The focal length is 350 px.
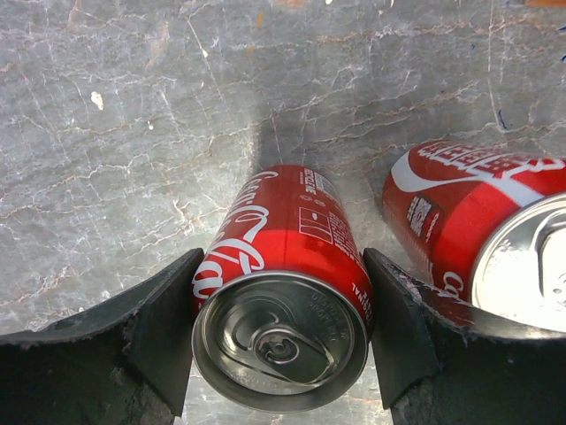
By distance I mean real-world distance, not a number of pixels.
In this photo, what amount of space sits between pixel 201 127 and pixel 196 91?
0.065 ft

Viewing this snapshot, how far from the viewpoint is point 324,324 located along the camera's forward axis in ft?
0.35

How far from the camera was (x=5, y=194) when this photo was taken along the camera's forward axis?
0.734 feet

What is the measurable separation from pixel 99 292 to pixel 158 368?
182 millimetres

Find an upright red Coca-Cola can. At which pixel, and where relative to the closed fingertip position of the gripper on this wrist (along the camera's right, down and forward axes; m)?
(281, 292), offset (0.000, 0.005, -0.046)

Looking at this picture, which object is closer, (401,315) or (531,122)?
(401,315)

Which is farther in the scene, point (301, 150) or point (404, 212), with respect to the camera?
point (301, 150)

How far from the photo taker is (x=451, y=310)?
0.271 feet

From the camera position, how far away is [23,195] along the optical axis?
0.22 meters

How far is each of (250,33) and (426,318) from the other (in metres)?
0.17

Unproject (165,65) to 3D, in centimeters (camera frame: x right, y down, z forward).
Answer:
(-7.0, -8.3, 19.5)

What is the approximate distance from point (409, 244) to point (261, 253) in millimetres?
70

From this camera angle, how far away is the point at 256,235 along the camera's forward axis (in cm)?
11.5

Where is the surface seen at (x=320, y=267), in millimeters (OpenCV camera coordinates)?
(10, 17, 105)

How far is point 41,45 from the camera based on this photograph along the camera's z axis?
0.644 feet

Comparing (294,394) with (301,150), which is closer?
(294,394)

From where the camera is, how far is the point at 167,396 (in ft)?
0.31

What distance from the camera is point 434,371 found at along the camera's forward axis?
0.07 m
